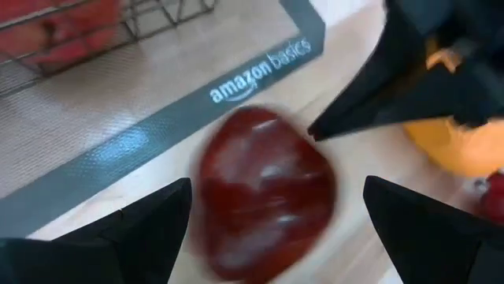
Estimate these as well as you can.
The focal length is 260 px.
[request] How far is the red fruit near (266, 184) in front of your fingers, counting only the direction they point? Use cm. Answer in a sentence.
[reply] The remaining forward travel before the fingers are even with the red fruit near (266, 184) is 1.8 centimetres.
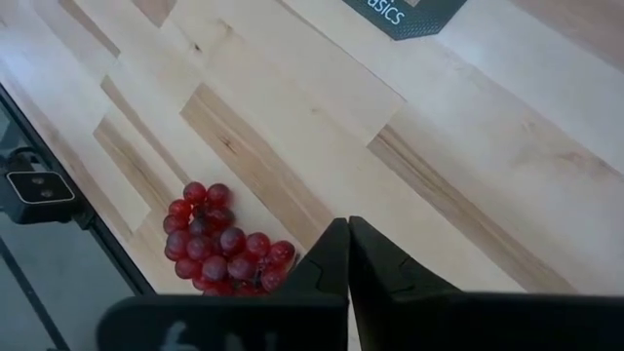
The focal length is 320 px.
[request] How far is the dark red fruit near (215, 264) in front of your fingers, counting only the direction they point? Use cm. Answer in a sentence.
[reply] The remaining forward travel before the fingers are even with the dark red fruit near (215, 264) is 9.1 centimetres.
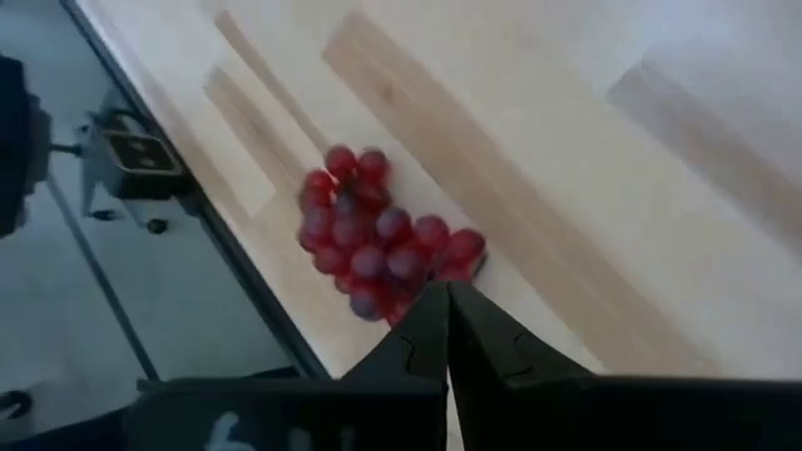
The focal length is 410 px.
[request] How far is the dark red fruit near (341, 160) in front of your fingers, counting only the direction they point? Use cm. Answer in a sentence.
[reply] The remaining forward travel before the fingers are even with the dark red fruit near (341, 160) is 13.5 centimetres.
